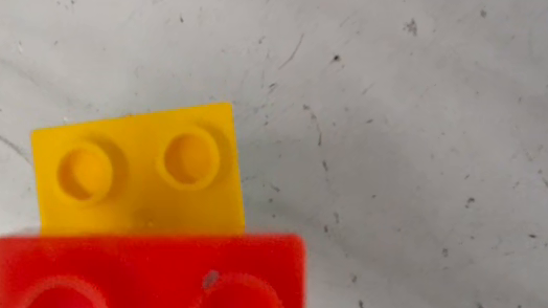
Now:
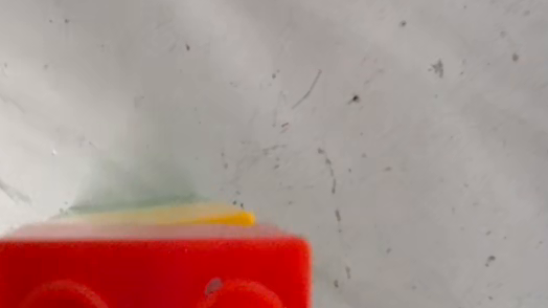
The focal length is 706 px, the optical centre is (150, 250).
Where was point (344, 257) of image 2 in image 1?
[332, 204]
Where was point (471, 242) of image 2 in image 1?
[450, 186]
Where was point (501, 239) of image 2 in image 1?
[479, 182]
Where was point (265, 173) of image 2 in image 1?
[255, 129]
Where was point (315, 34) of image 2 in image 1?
[296, 1]
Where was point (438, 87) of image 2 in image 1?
[413, 44]
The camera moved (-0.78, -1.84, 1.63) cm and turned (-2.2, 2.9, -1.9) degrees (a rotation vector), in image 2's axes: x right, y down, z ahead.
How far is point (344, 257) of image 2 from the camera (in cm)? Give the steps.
Same point in image 1: (332, 204)
Lens distortion: small
Corrected for the turn = (332, 204) rotated by (2.2, -2.9, 1.9) degrees = (297, 183)
Disparity in y = 183 - 257 = -74 px
Pixels from centre = 183 - 250 = -67 px
Depth = (focal length * move down - pixels from centre * move ahead) / disparity = (706 * (-1.84) - (-67) * 1.63) / (-74) = (-1299.04 - (-109.21)) / (-74) = -1189.83 / (-74) = 16.1 cm
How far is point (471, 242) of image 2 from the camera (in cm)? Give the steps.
Same point in image 1: (450, 186)
Lens distortion: small
Corrected for the turn = (450, 186) rotated by (2.2, -2.9, 1.9) degrees = (412, 169)
Disparity in y = 169 - 242 = -73 px
Pixels from centre = 169 - 250 = -81 px
Depth = (focal length * move down - pixels from centre * move ahead) / disparity = (706 * (-1.84) - (-81) * 1.63) / (-73) = (-1299.04 - (-132.03)) / (-73) = -1167.01 / (-73) = 16.0 cm
